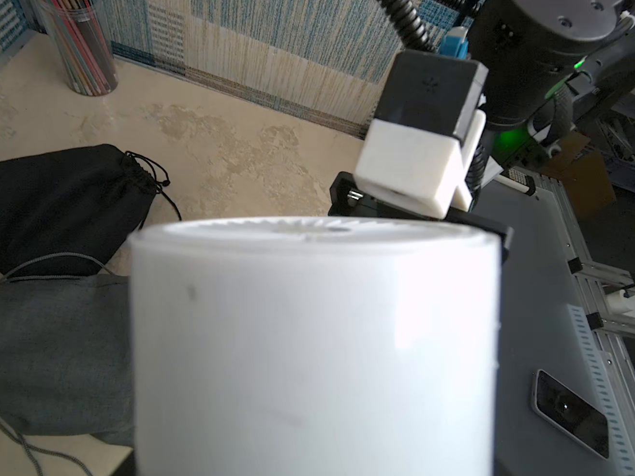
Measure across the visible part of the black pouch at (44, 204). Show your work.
Real span ≈ 12.2 cm
Edge pixels: (36, 155), (52, 253)
Span in pixels = √((52 - 36)² + (253 - 155)²) = 99 px
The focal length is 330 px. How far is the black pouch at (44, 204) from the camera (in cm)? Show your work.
Depth = focal length × real span / span in pixels = 330 × 12.2 / 99 = 40.7 cm
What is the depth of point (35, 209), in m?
0.387
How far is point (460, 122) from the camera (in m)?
0.110
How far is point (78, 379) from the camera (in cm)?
33.8
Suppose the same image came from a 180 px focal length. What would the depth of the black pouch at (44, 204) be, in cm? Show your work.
Depth = focal length × real span / span in pixels = 180 × 12.2 / 99 = 22.2 cm
